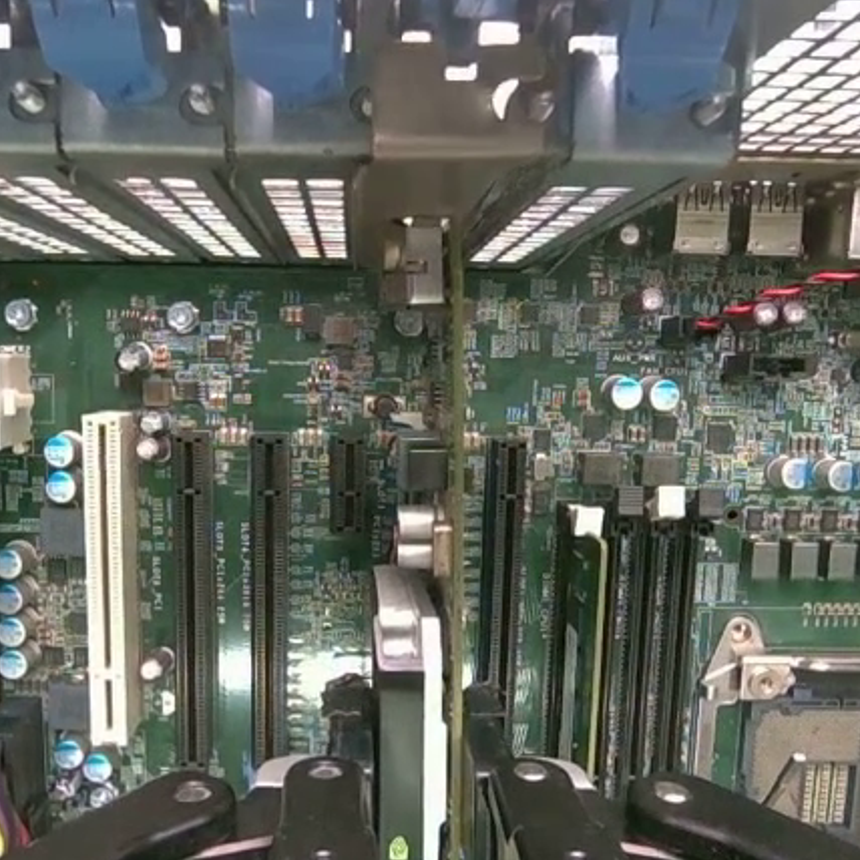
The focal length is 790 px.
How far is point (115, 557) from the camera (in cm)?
20.0
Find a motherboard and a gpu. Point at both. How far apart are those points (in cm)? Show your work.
Motherboard: pixel (732, 394), depth ≈ 20.8 cm
Gpu: pixel (412, 716), depth ≈ 12.4 cm
Offset across the image ≈ 10.6 cm
Depth offset = 20.8 - 12.4 = 8.4 cm
Straight-line distance = sqrt(offset across the image^2 + depth offset^2) = sqrt(10.6^2 + 8.4^2) = 13.5 cm
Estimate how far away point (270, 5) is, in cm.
7.8
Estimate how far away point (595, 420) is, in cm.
20.8
